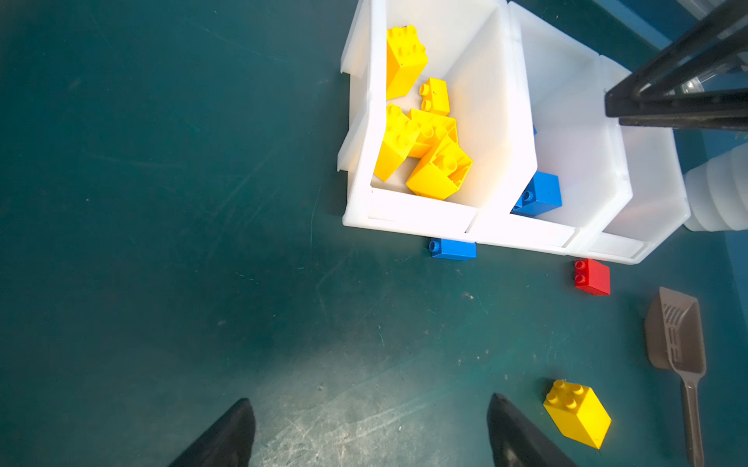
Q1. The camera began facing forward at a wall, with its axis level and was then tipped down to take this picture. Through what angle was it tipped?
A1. 63°

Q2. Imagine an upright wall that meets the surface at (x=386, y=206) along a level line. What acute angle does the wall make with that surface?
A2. 47°

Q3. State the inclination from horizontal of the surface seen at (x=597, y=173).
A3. 85°

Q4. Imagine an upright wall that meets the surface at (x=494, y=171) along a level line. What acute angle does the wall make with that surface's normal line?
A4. 86°

